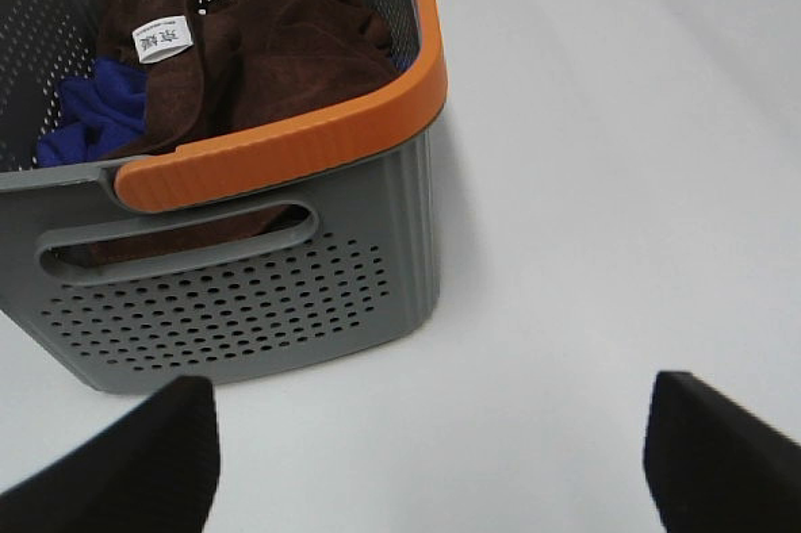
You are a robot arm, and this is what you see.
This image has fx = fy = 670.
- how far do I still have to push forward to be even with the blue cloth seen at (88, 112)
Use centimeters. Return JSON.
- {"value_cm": 36.0}
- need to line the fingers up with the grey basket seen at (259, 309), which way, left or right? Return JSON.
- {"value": "left"}
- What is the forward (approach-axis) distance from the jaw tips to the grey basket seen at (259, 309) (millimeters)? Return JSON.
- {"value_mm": 215}
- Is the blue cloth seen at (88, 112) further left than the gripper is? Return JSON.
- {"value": true}
